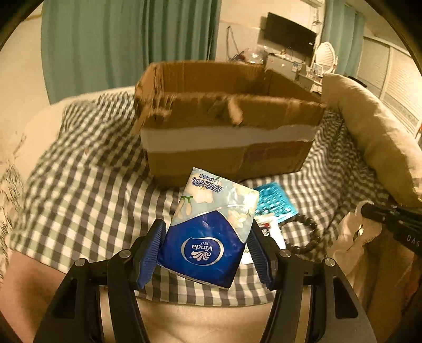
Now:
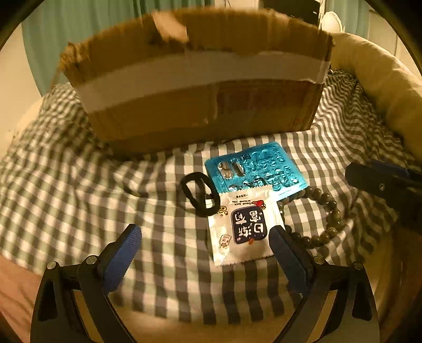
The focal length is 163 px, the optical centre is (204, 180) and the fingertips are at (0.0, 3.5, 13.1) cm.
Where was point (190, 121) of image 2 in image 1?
[224, 168]
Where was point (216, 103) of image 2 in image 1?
[242, 157]
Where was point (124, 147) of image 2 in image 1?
[167, 181]
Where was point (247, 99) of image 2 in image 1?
[262, 154]
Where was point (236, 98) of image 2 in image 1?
[255, 153]
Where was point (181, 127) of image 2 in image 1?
[216, 171]
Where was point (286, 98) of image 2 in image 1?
[287, 152]
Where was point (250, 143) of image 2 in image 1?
[258, 183]
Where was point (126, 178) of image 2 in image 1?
[173, 204]
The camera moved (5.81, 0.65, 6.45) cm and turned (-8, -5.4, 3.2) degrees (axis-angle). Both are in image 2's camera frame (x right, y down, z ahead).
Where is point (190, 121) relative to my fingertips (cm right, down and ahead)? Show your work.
In image 1: (224, 168)
Lens distortion: small
Corrected for the turn = (224, 168) rotated by (8, 5.4, -3.2) degrees = (239, 143)
Disparity in x = 239 − 190 = 49 px
Pixels from centre = 239 − 204 = 35 px
Depth = (focal length × move right − pixels from centre × move ahead) / disparity = (163 × 5.81 − 35 × 6.45) / 49 = (947.03 − 225.75) / 49 = 721.28 / 49 = 14.7 cm
Right of the camera ≈ -1.3 cm
Down from the camera ≈ -5.6 cm
Offset = (right, down, depth) − fingertips = (-1.3, -5.6, 14.7) − (0.0, 3.5, 13.1) = (-1.3, -9.1, 1.6) cm
Between the fingers? no
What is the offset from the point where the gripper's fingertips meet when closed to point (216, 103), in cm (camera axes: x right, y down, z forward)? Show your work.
In image 1: (242, 157)
Lens distortion: small
Corrected for the turn = (242, 157) rotated by (8, 5.4, -3.2) degrees = (258, 129)
Disparity in x = 258 − 216 = 42 px
Pixels from centre = 258 − 204 = 54 px
Depth = (focal length × move right − pixels from centre × move ahead) / disparity = (163 × 5.81 − 54 × 6.45) / 42 = (947.03 − 348.3) / 42 = 598.73 / 42 = 14.3 cm
Right of the camera ≈ 1.1 cm
Down from the camera ≈ -7.4 cm
Offset = (right, down, depth) − fingertips = (1.1, -7.4, 14.3) − (0.0, 3.5, 13.1) = (1.1, -10.9, 1.2) cm
Between the fingers? no
